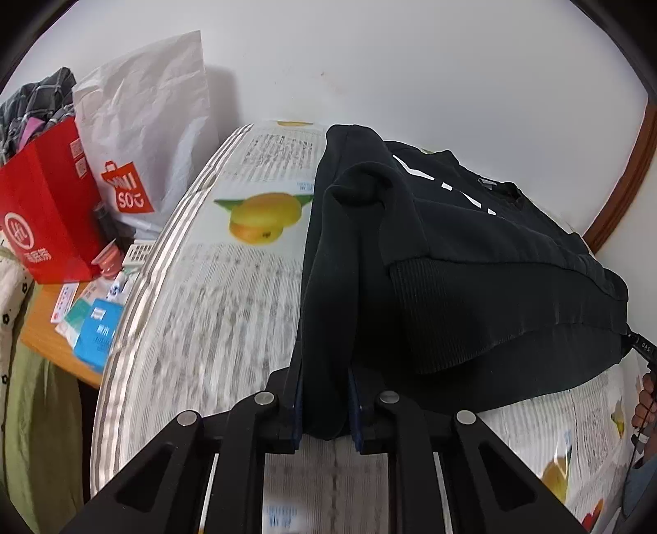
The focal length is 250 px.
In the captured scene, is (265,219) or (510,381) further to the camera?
(265,219)

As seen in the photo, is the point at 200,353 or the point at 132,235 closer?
the point at 200,353

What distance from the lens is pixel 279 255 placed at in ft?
0.55

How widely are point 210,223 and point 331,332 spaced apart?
13.5 cm

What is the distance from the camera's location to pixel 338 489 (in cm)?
9.0

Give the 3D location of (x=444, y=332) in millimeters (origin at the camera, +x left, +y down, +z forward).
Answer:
(-56, 23, 110)

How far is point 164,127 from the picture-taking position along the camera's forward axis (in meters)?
0.23

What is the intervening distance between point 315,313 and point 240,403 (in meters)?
0.04

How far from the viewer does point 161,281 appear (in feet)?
0.45

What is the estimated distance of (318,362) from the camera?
0.09 m

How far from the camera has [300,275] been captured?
162mm

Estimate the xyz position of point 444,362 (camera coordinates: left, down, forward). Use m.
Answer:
(-0.056, 0.037, 0.106)

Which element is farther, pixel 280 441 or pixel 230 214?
pixel 230 214

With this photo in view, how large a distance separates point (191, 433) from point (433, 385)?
0.12 m

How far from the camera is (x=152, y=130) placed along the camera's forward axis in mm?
216

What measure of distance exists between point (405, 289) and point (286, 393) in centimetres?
6.9

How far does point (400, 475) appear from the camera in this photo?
46 mm

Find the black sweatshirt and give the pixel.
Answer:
(472, 263)
